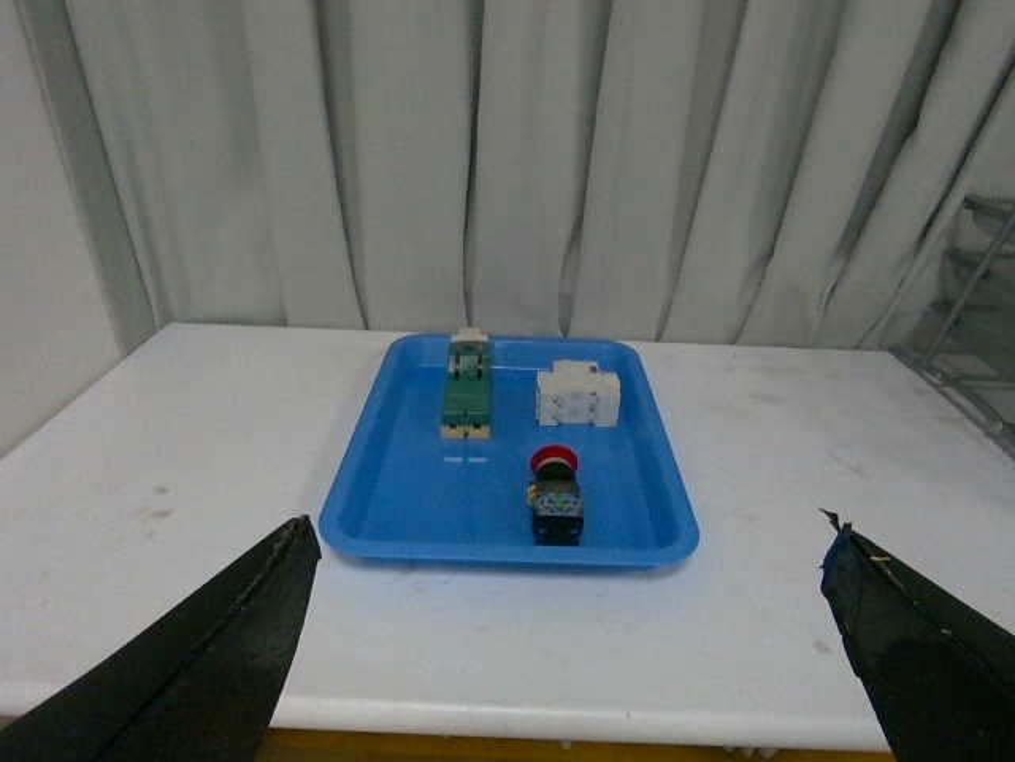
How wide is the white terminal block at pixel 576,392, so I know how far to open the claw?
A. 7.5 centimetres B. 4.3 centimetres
A
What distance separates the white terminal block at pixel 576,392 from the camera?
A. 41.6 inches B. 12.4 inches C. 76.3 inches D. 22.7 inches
D
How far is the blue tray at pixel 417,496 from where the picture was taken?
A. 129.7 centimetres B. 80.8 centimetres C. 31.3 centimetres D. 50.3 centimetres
D
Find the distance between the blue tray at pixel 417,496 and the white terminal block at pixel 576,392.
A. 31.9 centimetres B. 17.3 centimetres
B
